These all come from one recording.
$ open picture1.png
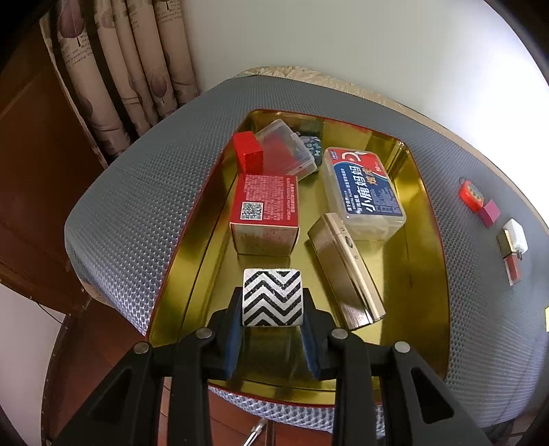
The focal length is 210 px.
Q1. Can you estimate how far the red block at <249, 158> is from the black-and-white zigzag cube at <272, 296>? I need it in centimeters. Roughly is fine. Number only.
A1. 9

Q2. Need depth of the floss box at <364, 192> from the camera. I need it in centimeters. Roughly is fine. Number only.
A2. 15

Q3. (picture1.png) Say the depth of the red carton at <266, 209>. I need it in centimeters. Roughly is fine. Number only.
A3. 13

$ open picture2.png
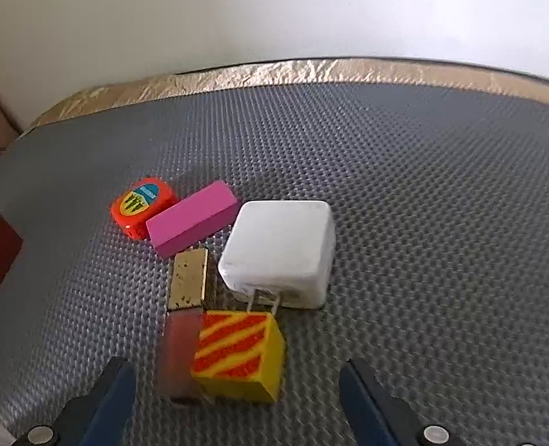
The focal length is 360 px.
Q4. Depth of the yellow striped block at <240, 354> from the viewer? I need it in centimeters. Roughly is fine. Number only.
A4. 13

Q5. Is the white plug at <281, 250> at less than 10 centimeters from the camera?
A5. no

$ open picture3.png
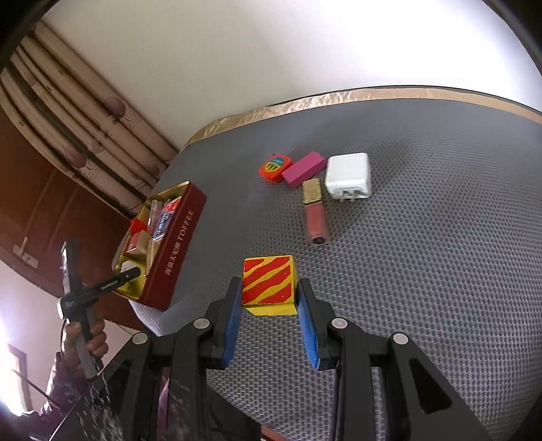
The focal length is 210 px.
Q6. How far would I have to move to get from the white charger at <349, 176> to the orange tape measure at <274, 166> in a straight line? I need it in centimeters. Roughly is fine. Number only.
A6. 13

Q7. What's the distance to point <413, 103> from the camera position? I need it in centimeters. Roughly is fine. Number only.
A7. 25

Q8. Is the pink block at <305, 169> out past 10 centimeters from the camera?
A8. yes

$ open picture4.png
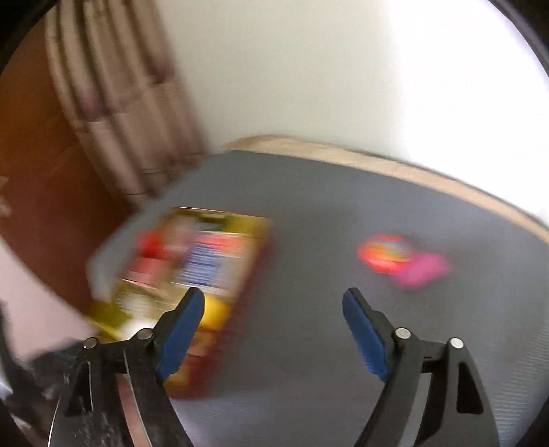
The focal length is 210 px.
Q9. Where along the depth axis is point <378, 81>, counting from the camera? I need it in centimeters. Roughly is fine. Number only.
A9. 30

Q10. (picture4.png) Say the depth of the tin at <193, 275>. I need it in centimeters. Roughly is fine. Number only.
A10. 23

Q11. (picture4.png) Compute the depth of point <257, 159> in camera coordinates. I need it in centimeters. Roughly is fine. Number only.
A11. 48

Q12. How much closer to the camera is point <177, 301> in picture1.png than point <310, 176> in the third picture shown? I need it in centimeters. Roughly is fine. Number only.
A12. 16

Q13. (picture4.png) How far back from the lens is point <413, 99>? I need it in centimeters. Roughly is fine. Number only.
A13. 28

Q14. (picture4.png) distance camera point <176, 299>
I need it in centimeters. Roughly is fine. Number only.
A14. 21

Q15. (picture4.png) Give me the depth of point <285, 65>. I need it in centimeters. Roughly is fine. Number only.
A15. 38

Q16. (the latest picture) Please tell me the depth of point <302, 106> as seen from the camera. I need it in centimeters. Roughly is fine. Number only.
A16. 45

